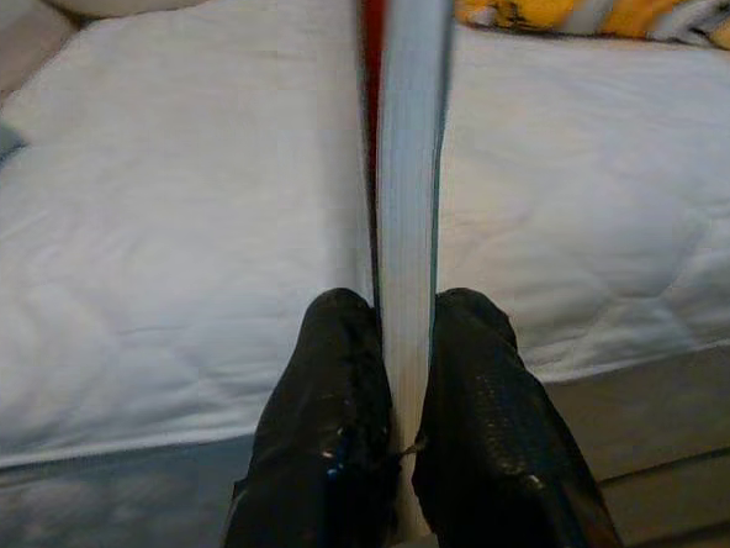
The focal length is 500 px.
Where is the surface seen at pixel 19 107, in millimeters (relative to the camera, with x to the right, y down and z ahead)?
(-568, -272, 806)

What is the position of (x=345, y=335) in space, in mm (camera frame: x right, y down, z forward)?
(-3, 9, 72)

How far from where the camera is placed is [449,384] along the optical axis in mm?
67

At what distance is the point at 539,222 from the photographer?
0.414 m

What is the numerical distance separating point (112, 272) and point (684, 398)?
520 millimetres

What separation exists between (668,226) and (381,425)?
1.405 feet

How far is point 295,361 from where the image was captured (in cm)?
7.1

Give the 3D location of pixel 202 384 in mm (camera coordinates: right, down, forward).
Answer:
(-124, 84, 382)

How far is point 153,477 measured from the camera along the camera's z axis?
1.280 feet

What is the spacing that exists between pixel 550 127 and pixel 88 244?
457 mm

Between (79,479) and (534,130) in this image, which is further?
(534,130)

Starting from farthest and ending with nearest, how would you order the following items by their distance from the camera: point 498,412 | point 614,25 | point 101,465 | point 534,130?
point 614,25 → point 534,130 → point 101,465 → point 498,412

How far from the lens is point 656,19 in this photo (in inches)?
23.37

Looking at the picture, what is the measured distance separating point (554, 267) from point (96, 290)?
14.56 inches

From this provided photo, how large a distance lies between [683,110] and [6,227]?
26.59 inches

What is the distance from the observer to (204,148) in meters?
0.571

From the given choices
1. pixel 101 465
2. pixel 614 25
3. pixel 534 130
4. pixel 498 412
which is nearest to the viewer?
pixel 498 412

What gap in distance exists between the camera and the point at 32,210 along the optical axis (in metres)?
0.505

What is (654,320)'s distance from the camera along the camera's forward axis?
1.334 ft

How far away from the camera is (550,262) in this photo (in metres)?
0.399

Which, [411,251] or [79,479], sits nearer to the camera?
[411,251]

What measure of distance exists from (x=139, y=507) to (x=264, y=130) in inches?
16.02

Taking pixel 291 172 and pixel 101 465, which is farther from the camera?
pixel 291 172
